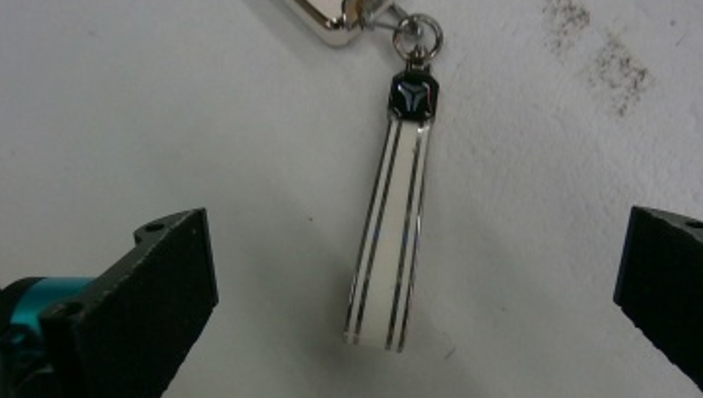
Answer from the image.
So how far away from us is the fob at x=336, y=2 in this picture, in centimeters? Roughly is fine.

15 cm

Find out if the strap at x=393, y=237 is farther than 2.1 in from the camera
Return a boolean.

True

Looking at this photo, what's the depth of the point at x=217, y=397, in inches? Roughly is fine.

5 in

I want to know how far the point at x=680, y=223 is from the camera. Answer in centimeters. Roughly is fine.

8 cm

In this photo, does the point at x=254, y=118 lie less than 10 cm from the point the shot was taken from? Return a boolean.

False

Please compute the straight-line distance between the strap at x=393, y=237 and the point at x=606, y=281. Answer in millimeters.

70 mm

